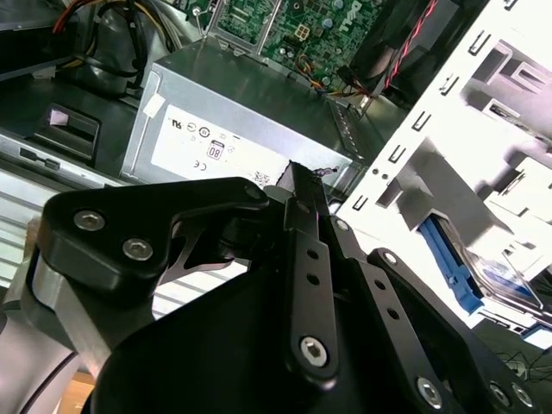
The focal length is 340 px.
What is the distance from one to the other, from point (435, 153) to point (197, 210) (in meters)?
0.342

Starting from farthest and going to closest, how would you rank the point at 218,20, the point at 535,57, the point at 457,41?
1. the point at 535,57
2. the point at 218,20
3. the point at 457,41

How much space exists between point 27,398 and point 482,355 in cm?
44.4

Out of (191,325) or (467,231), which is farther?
(467,231)

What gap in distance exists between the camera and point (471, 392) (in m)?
0.076

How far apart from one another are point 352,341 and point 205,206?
52mm

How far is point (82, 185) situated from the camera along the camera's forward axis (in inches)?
8.70

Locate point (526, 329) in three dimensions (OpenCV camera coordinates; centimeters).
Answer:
(22.0, 10.9, 29.5)

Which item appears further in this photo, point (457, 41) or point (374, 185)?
point (374, 185)

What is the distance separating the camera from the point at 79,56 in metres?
0.315

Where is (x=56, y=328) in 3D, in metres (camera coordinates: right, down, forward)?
(-0.051, 0.029, 0.079)

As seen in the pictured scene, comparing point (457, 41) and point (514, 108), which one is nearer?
point (457, 41)

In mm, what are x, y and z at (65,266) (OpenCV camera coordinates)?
(-43, 13, 69)

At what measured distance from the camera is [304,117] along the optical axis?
240 mm

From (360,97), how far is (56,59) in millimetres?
274

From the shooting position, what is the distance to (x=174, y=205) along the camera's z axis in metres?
0.091

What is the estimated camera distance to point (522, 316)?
288 mm

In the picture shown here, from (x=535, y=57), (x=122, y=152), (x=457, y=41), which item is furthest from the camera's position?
(x=535, y=57)

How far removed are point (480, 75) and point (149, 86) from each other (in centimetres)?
27.9

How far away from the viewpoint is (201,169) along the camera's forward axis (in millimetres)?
221

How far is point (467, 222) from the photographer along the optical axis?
27.7cm

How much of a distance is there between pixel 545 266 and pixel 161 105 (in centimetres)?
52.2

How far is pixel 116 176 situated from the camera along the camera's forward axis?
22.3 centimetres
